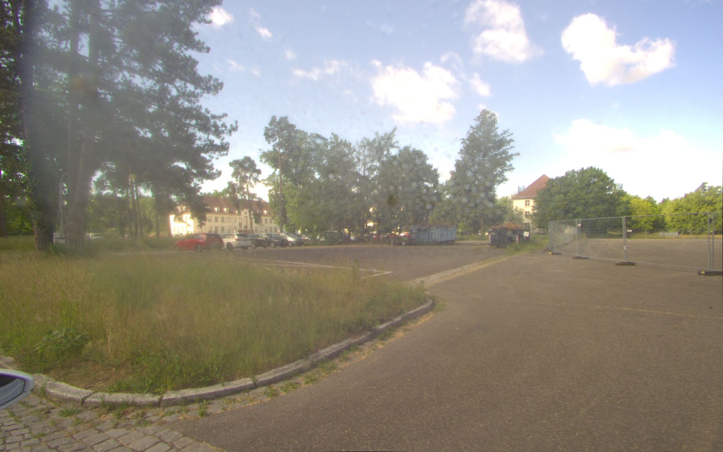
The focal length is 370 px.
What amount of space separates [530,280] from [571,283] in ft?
3.53

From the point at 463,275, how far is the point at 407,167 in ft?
72.7

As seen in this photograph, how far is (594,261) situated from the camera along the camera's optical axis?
58.4ft

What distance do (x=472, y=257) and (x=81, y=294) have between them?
18.8 meters

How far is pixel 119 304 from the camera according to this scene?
20.8 ft

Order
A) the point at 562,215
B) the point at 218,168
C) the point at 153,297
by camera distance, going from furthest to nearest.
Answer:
1. the point at 562,215
2. the point at 218,168
3. the point at 153,297

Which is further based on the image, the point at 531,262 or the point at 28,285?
the point at 531,262

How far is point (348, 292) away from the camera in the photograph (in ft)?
23.7

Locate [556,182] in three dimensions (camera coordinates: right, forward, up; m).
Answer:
(36.74, 69.79, 9.16)

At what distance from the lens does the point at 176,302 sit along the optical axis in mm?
6665

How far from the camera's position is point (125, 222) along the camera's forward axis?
78197 mm

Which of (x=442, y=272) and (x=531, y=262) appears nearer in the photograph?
(x=442, y=272)

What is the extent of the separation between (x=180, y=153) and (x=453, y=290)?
1989 cm

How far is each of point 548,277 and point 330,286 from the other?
324 inches

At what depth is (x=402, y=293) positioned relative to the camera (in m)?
7.68

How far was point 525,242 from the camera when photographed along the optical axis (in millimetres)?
28887

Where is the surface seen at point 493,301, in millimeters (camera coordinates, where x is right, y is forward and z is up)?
(2867, 8040, -1444)

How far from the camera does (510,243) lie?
29635mm

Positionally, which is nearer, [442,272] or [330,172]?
[442,272]

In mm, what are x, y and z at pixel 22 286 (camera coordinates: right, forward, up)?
(-5097, 5550, -778)

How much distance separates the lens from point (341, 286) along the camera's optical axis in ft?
23.6

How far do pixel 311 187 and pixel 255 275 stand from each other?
2768cm

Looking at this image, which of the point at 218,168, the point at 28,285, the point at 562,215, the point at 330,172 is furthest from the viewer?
the point at 562,215
